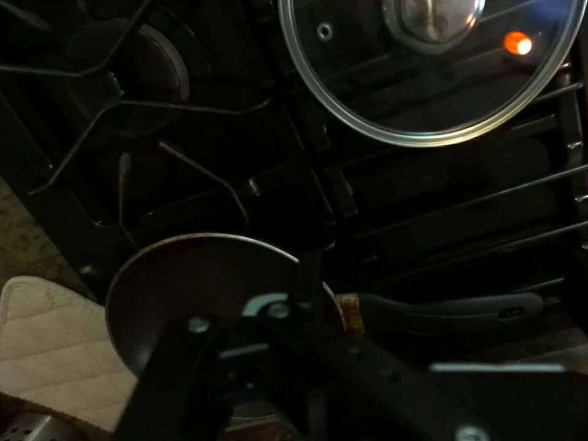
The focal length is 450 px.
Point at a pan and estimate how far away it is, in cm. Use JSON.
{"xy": [185, 278], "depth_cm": 38.7}
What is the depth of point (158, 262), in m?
0.359
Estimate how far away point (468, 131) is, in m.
0.319
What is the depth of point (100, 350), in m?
0.508
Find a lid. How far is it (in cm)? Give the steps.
Position in the image: (433, 80)
Edge pixels: (300, 74), (555, 74)
Span in pixels = 555 - 300 = 255 px
Real span ~ 17.1 cm
Depth = focal length * real span / span in pixels = 450 * 17.1 / 255 = 30.2 cm
